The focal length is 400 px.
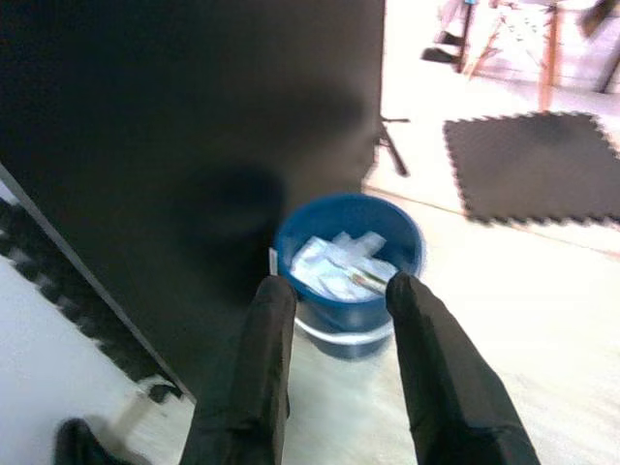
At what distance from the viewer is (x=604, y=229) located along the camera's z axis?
1105 millimetres

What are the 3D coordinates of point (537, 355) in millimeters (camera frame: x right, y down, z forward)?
(477, 265, 848)

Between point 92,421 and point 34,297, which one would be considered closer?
point 34,297

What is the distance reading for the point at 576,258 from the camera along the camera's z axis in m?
1.03

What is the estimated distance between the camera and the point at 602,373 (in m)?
0.82

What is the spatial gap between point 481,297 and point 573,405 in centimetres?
27.3

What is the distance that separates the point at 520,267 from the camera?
1.01 m

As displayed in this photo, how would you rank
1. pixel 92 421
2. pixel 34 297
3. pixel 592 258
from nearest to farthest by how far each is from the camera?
pixel 34 297 < pixel 92 421 < pixel 592 258

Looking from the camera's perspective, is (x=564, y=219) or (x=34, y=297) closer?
(x=34, y=297)

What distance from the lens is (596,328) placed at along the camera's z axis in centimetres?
88.6

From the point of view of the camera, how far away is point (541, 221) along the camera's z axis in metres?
1.12

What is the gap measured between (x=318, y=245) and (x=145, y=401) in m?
0.46

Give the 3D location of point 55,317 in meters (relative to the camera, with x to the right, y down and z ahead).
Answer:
(-0.345, 0.115, 0.529)

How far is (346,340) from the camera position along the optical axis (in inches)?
29.70

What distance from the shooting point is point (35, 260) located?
47.5cm

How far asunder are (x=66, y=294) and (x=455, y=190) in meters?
1.07

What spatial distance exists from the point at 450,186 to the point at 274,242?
72.5cm

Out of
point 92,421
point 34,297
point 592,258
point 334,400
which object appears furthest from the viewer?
point 592,258

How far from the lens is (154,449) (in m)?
0.75

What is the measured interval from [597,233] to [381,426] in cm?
81.8

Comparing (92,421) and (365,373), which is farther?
(365,373)

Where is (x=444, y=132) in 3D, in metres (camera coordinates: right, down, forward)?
(0.480, -0.365, 1.465)

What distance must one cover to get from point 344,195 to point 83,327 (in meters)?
0.51
